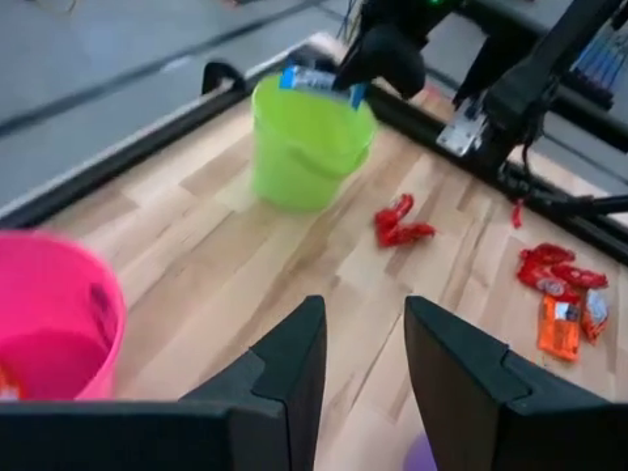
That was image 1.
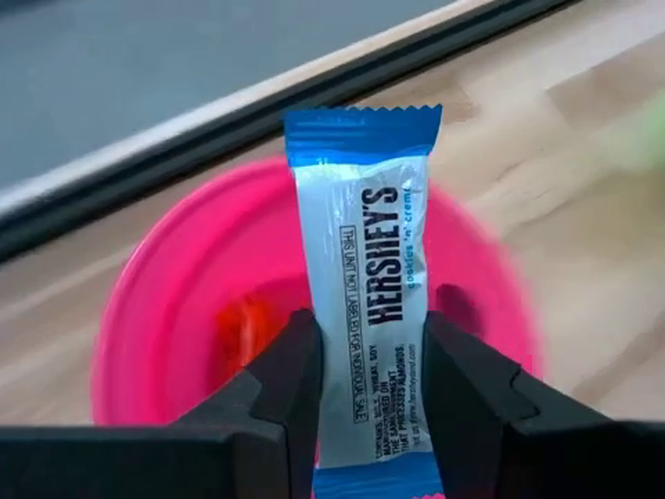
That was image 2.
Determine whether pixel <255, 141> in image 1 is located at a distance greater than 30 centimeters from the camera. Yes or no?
Yes.
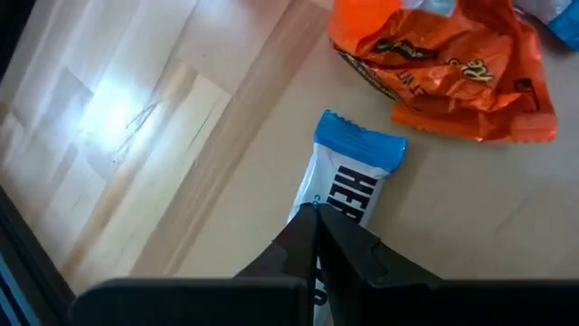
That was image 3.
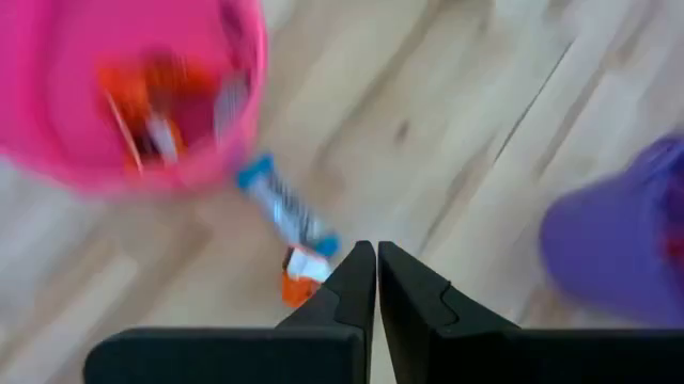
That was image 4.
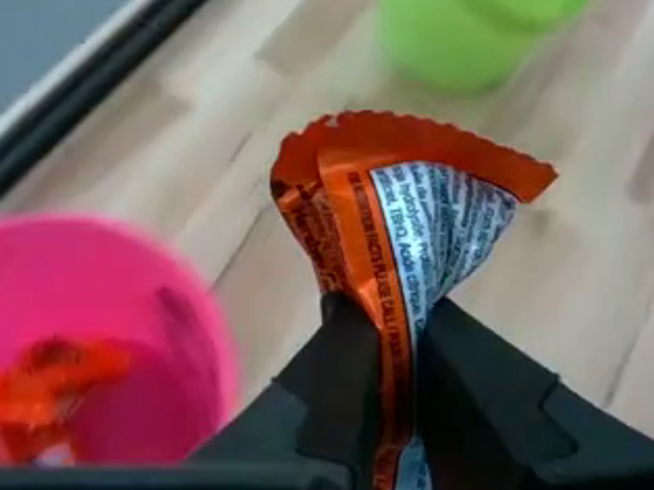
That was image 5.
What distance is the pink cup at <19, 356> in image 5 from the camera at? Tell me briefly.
32.1 centimeters.
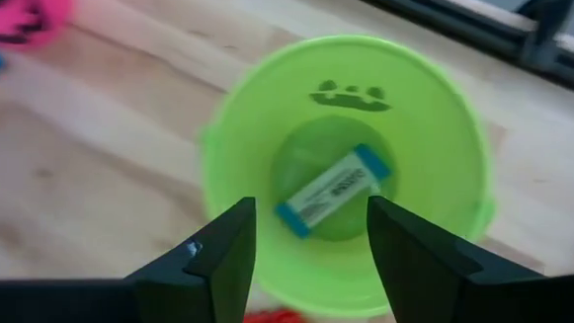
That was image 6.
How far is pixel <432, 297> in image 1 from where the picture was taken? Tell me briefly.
Somewhere near 50.6 centimeters.
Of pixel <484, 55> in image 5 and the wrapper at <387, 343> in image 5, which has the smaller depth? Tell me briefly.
The wrapper at <387, 343> in image 5, by the look of it.
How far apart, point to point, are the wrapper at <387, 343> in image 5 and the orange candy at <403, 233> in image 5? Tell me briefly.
Roughly 1.6 centimeters.
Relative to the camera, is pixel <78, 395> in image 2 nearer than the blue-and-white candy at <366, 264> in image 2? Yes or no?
No.
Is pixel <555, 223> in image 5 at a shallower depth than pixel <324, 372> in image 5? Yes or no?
No.
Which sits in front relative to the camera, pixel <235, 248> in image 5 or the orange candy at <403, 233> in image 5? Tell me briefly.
The orange candy at <403, 233> in image 5 is nearer the lens.
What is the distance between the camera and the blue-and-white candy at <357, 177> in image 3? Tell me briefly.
Looks like 10.2 centimeters.
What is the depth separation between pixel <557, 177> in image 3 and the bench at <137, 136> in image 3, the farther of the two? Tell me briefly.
Roughly 6.5 centimeters.
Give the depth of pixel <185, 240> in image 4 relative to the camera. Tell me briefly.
26.5 centimeters, roughly.
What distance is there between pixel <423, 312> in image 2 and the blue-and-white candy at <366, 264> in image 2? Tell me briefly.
They're about 1.7 centimeters apart.
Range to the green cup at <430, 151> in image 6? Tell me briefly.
It's about 20.1 centimeters away.
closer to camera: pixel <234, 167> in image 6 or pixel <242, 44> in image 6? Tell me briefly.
pixel <234, 167> in image 6
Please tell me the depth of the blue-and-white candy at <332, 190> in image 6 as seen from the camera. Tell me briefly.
It's 26.4 centimeters away.
